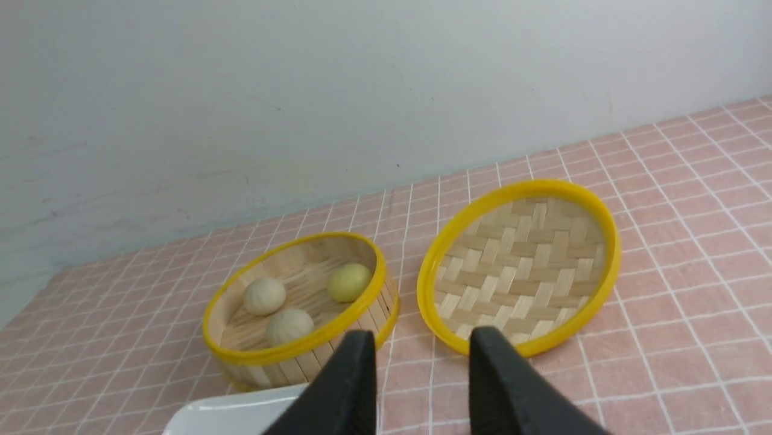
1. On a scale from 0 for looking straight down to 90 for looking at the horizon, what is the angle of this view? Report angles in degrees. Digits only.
63
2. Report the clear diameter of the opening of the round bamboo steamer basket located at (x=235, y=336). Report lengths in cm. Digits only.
22.0
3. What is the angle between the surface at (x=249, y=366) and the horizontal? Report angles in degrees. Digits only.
87
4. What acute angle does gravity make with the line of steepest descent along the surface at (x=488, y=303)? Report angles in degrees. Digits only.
79
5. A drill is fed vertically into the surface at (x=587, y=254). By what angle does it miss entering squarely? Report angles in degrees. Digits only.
31
